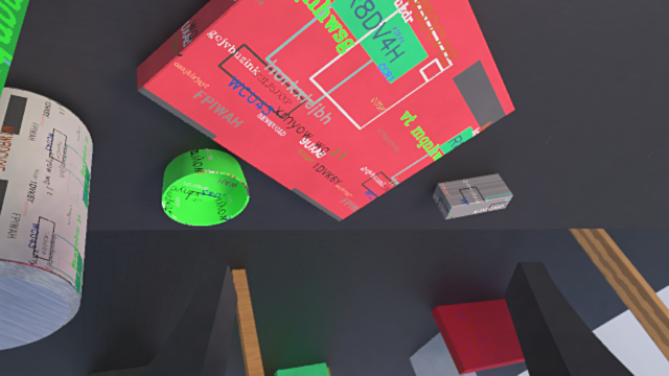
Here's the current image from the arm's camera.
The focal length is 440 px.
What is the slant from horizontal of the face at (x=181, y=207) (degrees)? 84 deg
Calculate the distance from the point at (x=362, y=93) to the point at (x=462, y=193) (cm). 17.6 cm
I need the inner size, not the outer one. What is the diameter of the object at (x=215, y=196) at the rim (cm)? 5.4 cm
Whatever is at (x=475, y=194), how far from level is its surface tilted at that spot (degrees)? 90 deg
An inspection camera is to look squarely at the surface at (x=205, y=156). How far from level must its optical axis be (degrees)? 7 deg
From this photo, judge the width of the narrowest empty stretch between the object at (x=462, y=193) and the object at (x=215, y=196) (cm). 18.0 cm
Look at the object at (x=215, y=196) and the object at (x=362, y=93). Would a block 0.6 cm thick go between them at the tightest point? Yes
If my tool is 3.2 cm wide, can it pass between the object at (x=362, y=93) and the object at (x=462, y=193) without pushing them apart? Yes
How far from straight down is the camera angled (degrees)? 53 deg
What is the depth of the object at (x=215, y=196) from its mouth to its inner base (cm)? 2.0 cm
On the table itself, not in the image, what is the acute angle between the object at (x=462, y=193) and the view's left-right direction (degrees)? 6 deg
